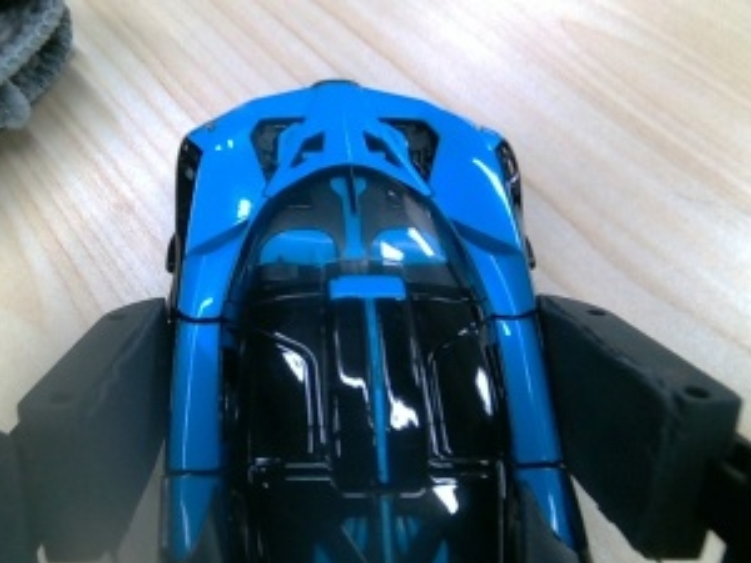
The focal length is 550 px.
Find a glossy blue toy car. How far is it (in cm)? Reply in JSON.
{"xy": [366, 479], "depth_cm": 6.4}
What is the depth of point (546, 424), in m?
0.07
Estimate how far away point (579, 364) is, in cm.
7.6
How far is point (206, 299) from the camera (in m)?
0.09
